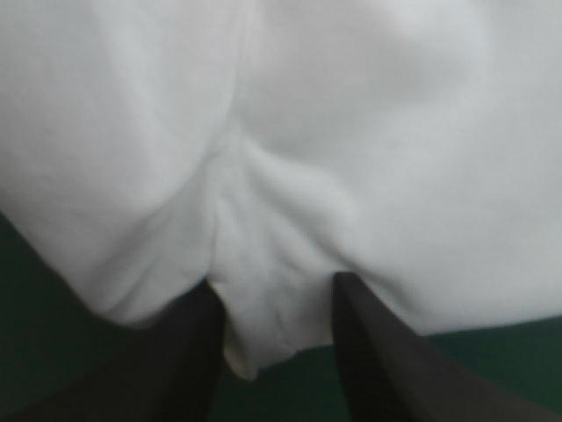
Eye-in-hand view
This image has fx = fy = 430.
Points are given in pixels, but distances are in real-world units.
need distance the spot at <438, 200> to the spot at <194, 262> 2.8 inches
How far off is the spot at <361, 135> from the spot at <391, 181>? 0.6 inches
Camera-to-spot at <210, 19> range? 4.2 inches
Depth-wise, which is further back, the spot at <361, 135> or the spot at <69, 363>? the spot at <69, 363>
